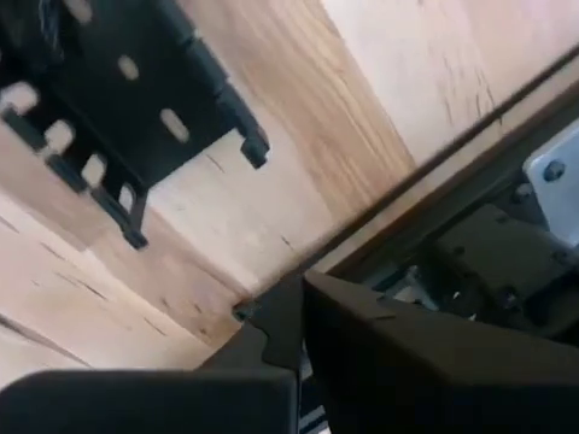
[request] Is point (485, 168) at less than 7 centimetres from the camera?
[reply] No
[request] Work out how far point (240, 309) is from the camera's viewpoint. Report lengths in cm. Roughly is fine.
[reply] Roughly 19 centimetres
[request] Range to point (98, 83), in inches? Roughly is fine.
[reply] Roughly 5 inches
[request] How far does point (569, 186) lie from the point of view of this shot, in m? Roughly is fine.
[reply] Roughly 0.17 metres
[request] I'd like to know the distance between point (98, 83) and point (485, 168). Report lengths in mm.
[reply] Roughly 159 millimetres
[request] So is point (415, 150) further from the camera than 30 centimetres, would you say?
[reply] No
